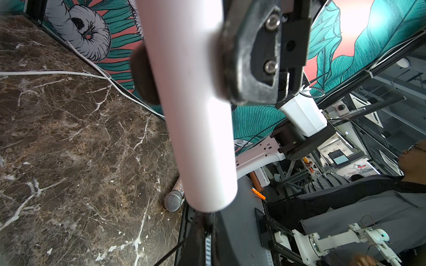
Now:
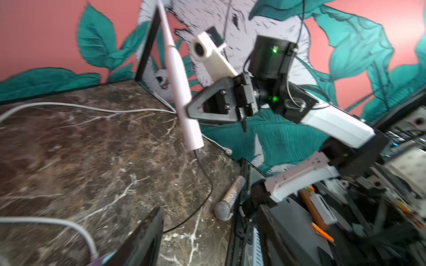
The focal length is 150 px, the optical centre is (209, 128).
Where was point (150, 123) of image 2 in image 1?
[65, 94]
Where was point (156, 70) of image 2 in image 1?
[70, 6]
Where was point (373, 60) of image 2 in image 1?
[324, 46]
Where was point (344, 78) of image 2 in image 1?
hidden
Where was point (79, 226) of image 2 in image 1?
out of view
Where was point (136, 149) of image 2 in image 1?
[37, 139]
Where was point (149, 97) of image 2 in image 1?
[61, 50]
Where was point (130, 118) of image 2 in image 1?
[21, 85]
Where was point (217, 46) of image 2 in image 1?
moved
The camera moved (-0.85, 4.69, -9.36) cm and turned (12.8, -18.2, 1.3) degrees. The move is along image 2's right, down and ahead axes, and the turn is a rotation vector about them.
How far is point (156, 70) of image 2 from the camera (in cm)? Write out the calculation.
Match in image 1: (70, 6)
Lens distortion: small, but non-square pixels can throw off triangulation
Depth by eye: about 81.5 cm
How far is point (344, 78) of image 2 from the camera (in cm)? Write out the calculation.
Match in image 1: hidden, so can't triangulate
Depth by eye: about 58.2 cm
